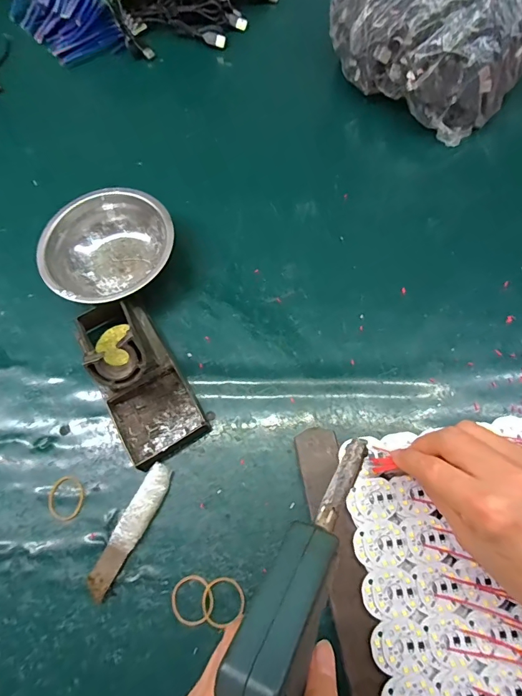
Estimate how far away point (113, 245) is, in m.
0.381
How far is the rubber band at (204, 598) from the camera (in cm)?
30.1
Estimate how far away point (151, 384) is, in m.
0.308
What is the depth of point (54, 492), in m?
0.333
